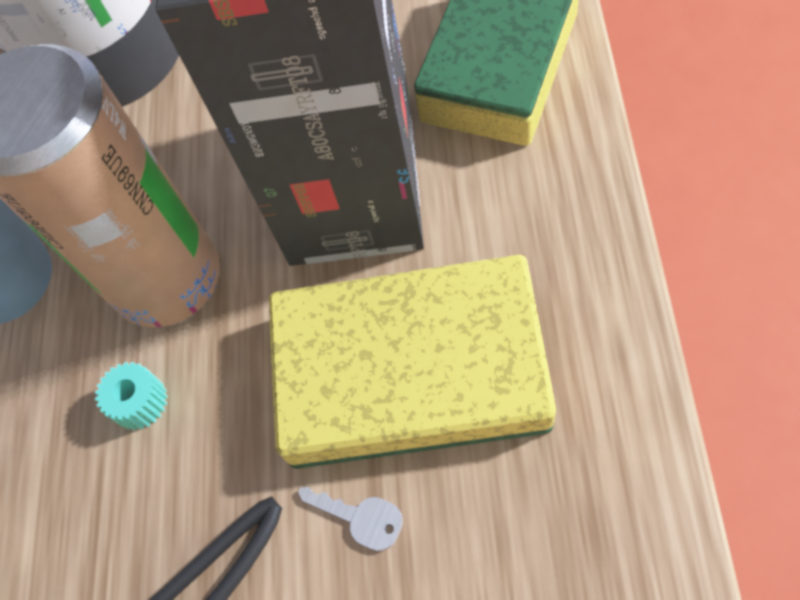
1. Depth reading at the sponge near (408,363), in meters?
0.344
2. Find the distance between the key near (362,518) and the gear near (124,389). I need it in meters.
0.119
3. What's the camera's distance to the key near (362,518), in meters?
0.342
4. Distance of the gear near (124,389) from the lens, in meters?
0.373
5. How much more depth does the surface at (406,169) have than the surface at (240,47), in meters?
0.067
